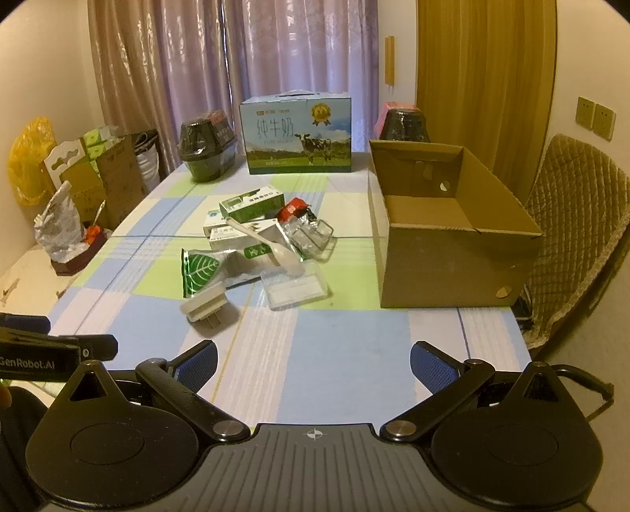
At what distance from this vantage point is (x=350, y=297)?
0.413 meters

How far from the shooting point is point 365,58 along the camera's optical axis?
4.081 ft

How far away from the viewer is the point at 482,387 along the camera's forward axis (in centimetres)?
7.3

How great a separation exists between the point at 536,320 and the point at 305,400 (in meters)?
0.802

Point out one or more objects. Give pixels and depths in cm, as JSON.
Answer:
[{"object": "empty cardboard box", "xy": [453, 252], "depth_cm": 32.0}]

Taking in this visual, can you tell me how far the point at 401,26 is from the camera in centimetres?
72.5

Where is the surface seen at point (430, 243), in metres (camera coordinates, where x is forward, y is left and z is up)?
(0.316, -0.132, 0.033)

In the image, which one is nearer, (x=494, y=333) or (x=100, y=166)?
(x=494, y=333)

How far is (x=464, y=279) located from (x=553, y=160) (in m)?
0.712

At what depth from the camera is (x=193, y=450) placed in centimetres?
4.7

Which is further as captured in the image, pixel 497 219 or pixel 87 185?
pixel 87 185

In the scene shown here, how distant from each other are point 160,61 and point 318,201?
156.1 cm

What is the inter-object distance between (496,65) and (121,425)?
3.428ft

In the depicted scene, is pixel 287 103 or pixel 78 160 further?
pixel 78 160

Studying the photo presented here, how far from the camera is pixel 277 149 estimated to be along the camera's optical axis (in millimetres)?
708

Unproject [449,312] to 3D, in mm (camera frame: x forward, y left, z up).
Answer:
(377, -188, -56)

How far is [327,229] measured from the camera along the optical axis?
19.91 inches

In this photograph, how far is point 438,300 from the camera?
1.224ft
